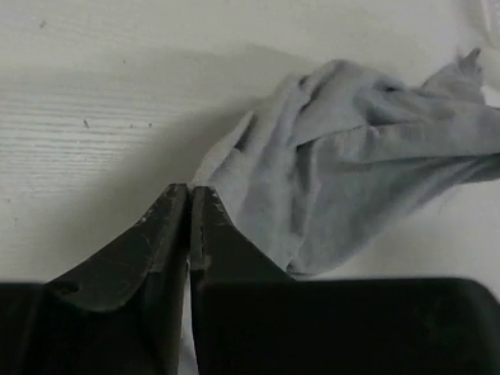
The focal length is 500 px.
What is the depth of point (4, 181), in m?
0.266
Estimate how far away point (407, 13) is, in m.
0.519
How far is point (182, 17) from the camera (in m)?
0.353
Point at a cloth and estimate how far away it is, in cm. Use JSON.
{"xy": [348, 148], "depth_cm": 34.1}
